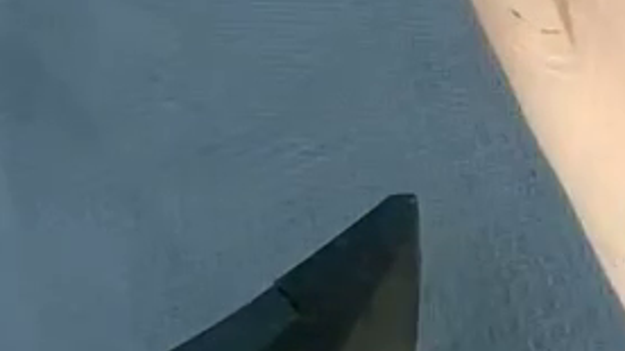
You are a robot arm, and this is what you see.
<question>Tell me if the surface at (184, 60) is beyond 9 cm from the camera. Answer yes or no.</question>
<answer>Yes.</answer>
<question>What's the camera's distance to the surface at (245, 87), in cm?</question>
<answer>19</answer>
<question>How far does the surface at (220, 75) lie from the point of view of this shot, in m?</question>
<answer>0.19</answer>
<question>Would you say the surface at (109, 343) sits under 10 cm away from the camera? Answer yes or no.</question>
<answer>No.</answer>
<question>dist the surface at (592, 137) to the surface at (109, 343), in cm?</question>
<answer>12</answer>
